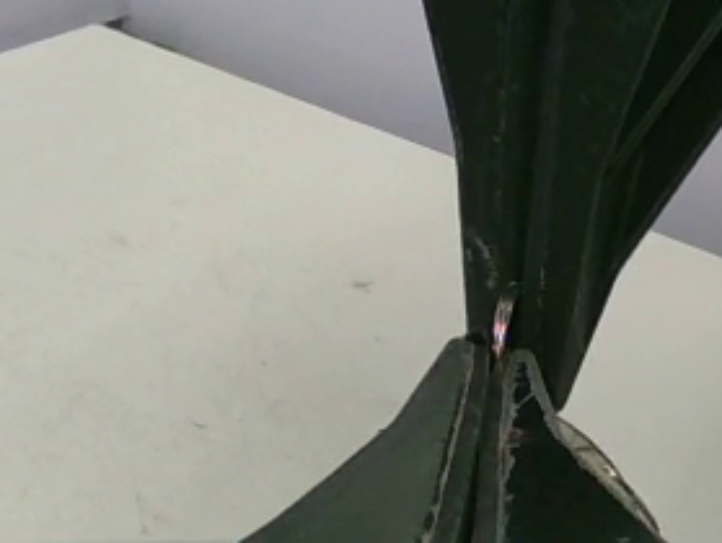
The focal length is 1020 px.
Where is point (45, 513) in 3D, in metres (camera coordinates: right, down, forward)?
(-0.128, 0.099, 0.445)

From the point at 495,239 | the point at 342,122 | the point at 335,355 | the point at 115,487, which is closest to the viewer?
the point at 495,239

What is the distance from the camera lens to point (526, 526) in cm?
8.2

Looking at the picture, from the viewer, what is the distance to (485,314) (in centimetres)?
15.6

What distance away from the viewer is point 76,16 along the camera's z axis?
0.896 m

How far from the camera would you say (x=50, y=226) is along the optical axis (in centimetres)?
62.6

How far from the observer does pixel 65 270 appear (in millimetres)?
592

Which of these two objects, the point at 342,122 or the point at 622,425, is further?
the point at 342,122

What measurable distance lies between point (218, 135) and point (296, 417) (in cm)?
29.7

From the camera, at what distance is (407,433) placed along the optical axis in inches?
4.29

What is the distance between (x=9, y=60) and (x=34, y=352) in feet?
1.186

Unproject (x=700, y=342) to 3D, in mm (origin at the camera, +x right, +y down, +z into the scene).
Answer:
(200, 42, 581)

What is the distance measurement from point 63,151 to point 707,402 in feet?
1.447

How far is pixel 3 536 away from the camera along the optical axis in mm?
434

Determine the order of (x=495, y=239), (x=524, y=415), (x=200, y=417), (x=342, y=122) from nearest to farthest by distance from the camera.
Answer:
(x=524, y=415)
(x=495, y=239)
(x=200, y=417)
(x=342, y=122)

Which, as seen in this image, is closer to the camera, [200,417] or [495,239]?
[495,239]

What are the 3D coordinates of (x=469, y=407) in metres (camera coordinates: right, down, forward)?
(0.012, 0.015, 0.115)

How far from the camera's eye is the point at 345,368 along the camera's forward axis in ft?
1.764

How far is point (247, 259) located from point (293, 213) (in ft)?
0.208

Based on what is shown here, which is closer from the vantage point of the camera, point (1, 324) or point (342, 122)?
point (1, 324)

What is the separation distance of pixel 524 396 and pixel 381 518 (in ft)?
0.123

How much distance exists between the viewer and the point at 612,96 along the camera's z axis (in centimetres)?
14.1

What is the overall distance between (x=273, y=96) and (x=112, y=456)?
39.6 centimetres
